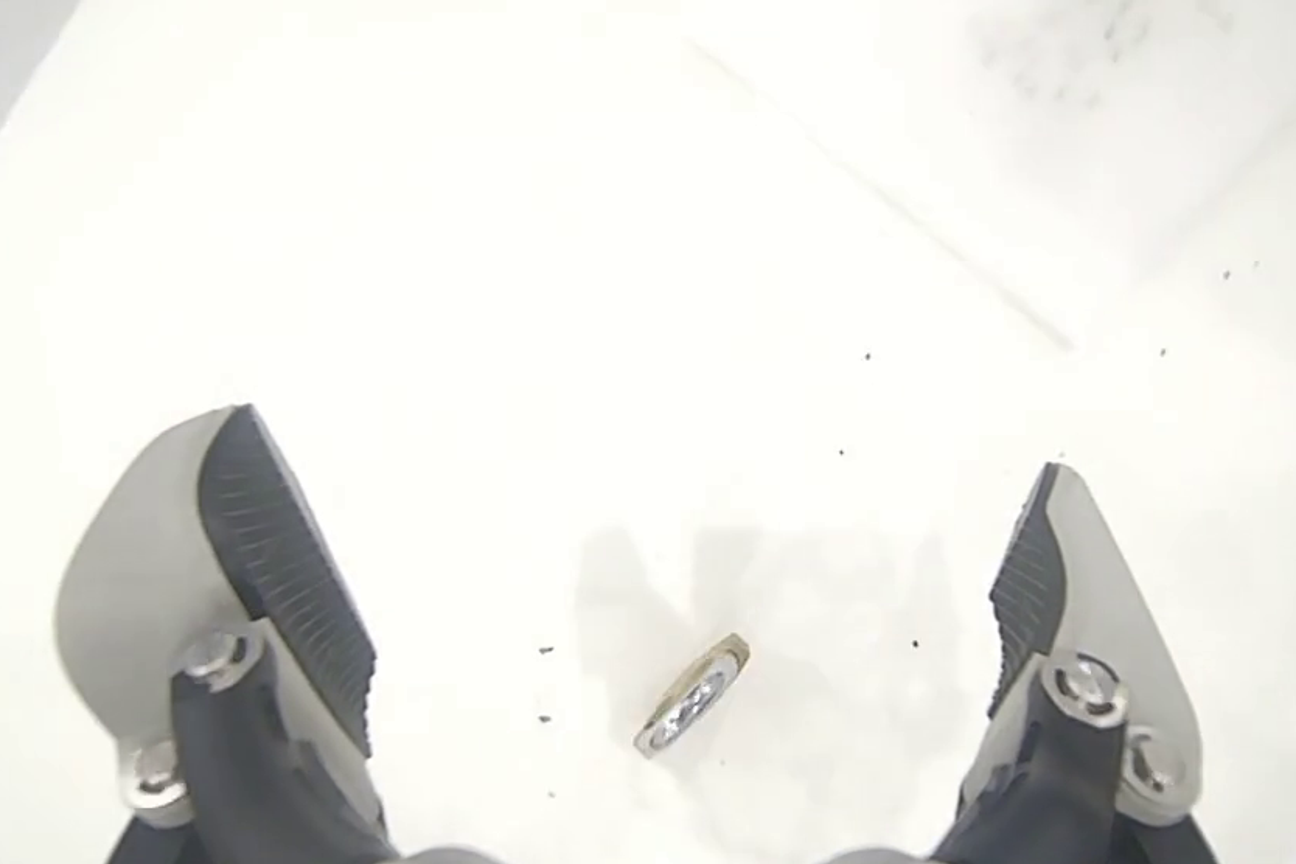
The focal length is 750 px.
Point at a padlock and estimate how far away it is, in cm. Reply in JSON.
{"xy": [692, 693], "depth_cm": 23.7}
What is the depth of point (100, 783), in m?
0.265
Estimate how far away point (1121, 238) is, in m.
0.276
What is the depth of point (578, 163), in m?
0.299
